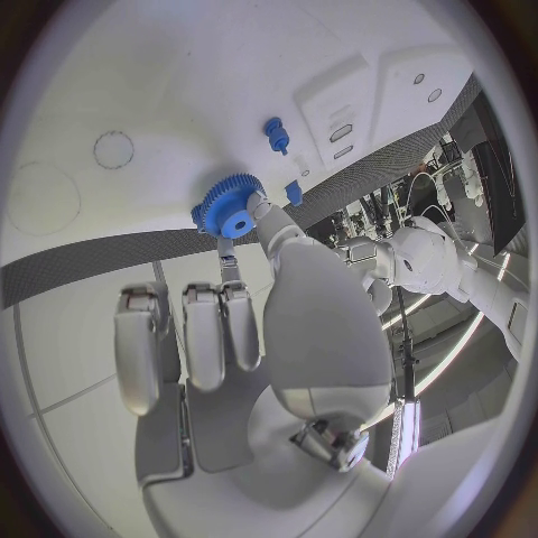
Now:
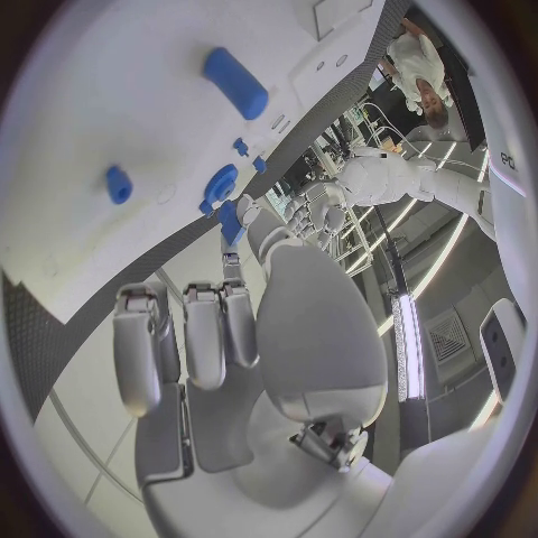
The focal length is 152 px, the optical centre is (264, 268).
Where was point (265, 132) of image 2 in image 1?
[319, 138]
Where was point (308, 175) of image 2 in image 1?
[332, 237]
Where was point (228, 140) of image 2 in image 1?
[258, 103]
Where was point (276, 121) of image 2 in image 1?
[339, 130]
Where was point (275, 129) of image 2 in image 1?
[333, 145]
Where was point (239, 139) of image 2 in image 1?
[278, 118]
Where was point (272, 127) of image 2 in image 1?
[332, 137]
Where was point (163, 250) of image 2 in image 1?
[133, 247]
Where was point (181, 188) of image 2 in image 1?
[148, 152]
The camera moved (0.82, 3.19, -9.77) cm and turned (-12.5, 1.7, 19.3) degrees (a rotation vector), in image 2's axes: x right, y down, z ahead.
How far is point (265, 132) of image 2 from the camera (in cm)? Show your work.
In image 1: (319, 138)
Lens distortion: too large to triangulate
Depth by eye: about 18.4 cm
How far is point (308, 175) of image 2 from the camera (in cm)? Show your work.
In image 1: (332, 237)
Lens distortion: too large to triangulate
Depth by eye: about 163.8 cm
